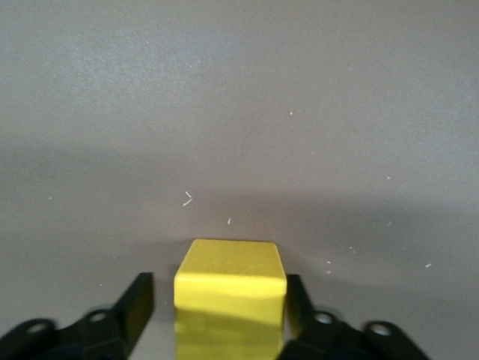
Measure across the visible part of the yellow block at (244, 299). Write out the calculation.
Real size ≈ 4.9 cm
Endpoints: (174, 299), (284, 299)
Size in the image = 284 − 174 = 110 px
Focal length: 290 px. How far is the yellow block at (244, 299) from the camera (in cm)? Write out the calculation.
Distance from the camera = focal length × real size ÷ size in the image = 290 × 4.9 ÷ 110 = 12.9 cm
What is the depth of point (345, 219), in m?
0.171
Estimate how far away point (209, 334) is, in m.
0.131
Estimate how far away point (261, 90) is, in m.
0.163
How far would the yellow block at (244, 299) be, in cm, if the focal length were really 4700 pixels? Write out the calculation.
Distance from the camera = focal length × real size ÷ size in the image = 4700 × 4.9 ÷ 110 = 209.4 cm
